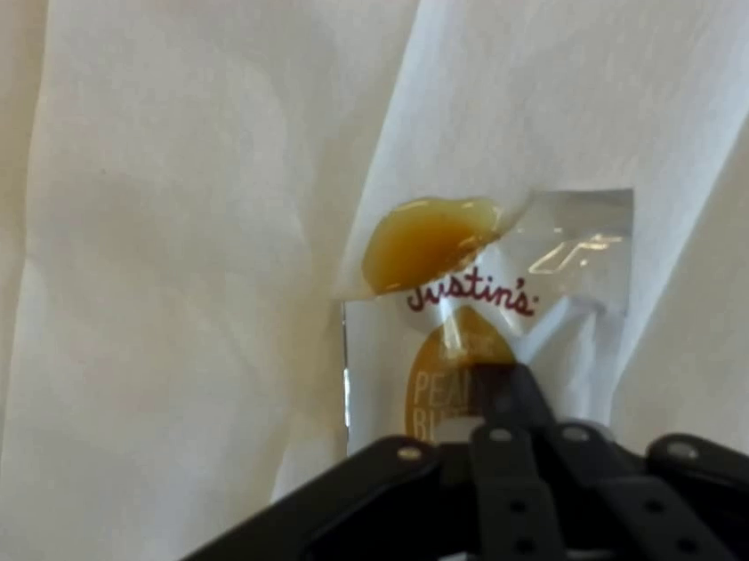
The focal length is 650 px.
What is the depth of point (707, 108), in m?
0.148
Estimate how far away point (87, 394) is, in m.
0.184
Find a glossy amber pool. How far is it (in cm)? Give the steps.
Pixel: (428, 239)
Edges: (361, 266), (498, 208)
Span in pixels = √((498 − 361)² + (266 − 208)²) = 149 px
Actual span ≈ 3.7 cm
Depth = focal length × actual span ÷ span in pixels = 650 × 3.7 ÷ 149 = 16.1 cm
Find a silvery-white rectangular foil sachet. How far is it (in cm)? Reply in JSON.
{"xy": [495, 329], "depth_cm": 15.8}
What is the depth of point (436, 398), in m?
0.163
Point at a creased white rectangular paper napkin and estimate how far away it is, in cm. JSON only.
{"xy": [168, 293], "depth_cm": 17.1}
